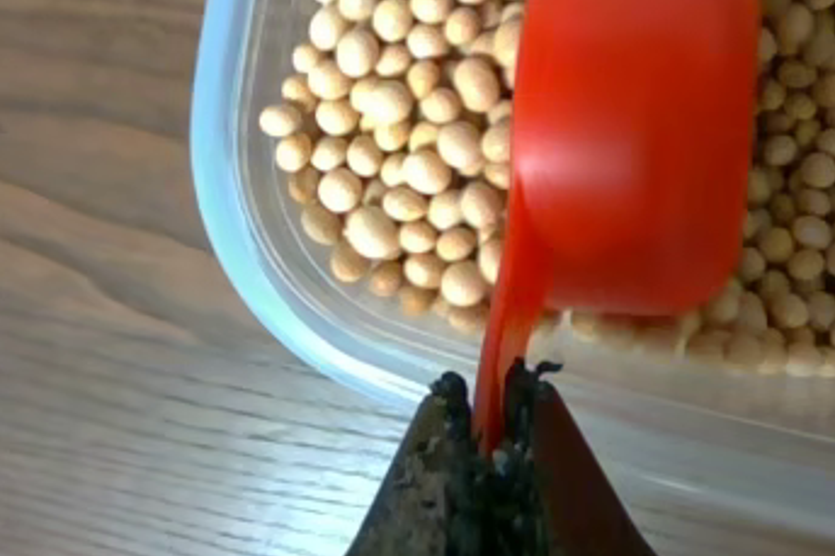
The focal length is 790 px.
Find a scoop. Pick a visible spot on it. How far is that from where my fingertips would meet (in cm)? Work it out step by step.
Where the fingertips would meet: pixel (466, 464), depth ≈ 9.5 cm
Scoop: pixel (634, 83), depth ≈ 10.3 cm
Forward = object depth - fingertip depth = 10.3 - 9.5 = 0.8 cm
Right of the fingertips ≈ 2.2 cm
Down from the fingertips ≈ -4.7 cm
Distance = sqrt(forward^2 + right^2 + down^2) = sqrt(0.8^2 + 2.2^2 + (-4.7)^2) = 5.3 cm
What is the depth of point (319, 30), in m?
0.126
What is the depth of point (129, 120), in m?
0.205
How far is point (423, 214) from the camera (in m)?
0.129
